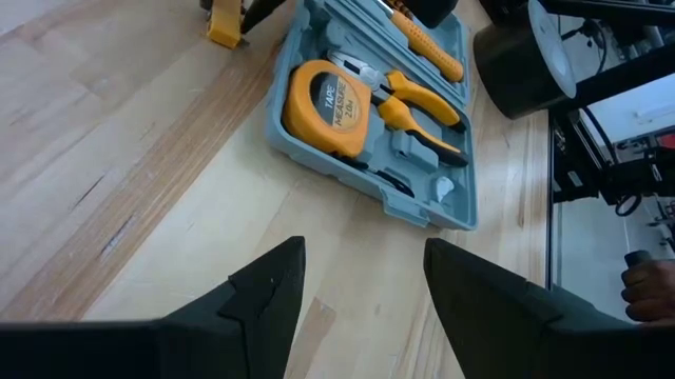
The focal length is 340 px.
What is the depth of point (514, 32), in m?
0.423
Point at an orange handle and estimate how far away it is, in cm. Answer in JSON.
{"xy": [420, 42], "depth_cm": 31.6}
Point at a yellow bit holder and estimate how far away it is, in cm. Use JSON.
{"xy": [224, 33], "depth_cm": 19.7}
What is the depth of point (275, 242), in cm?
19.4
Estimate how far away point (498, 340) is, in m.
0.069
